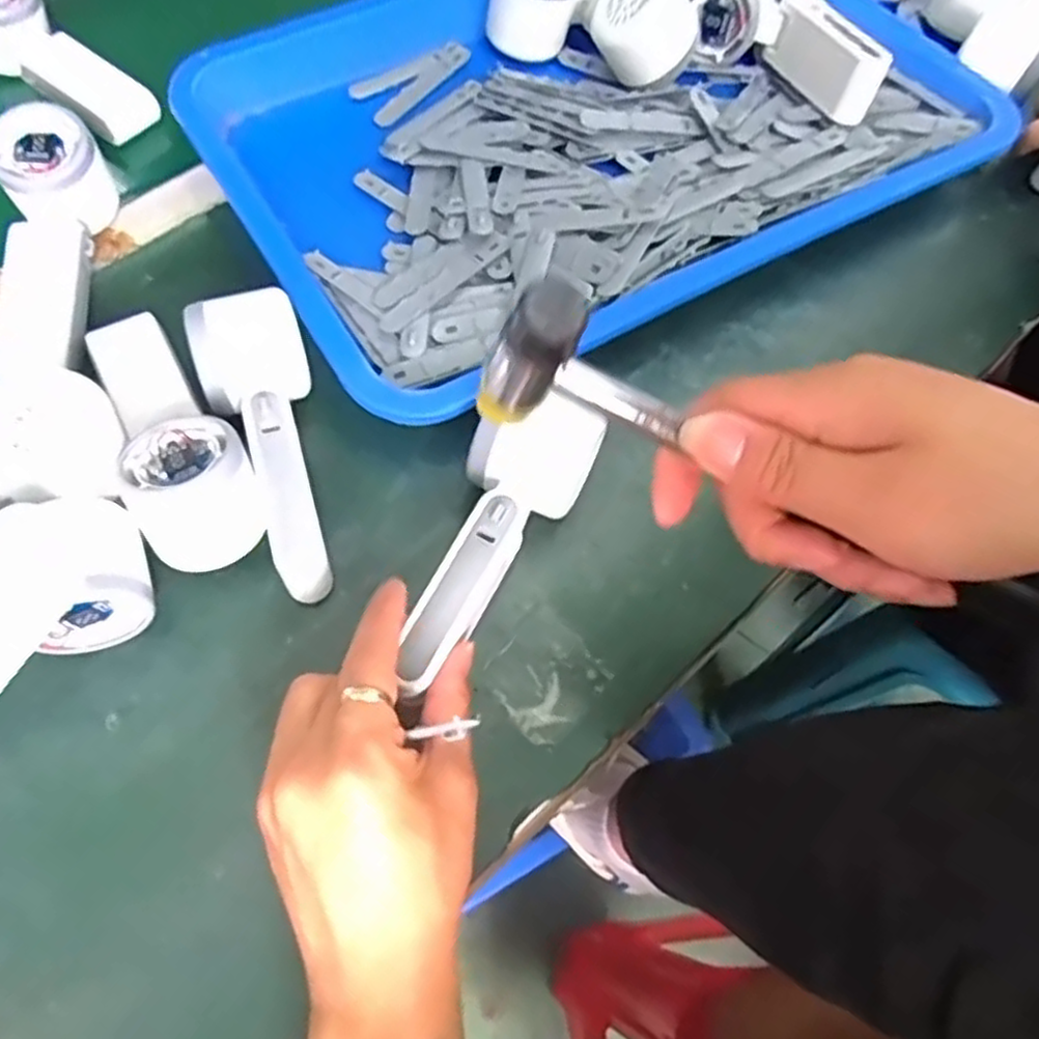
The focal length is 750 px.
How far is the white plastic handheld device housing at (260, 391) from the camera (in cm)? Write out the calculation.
Edge pixels: (230, 295), (318, 603)
Real span: about 16.0 cm
Apparent span = sqrt((318 - 230)^2 + (603 - 295)^2) = 320 px
Distance = focal length * real span / apparent span = 750 * 16.0 / 320 = 37.5 cm
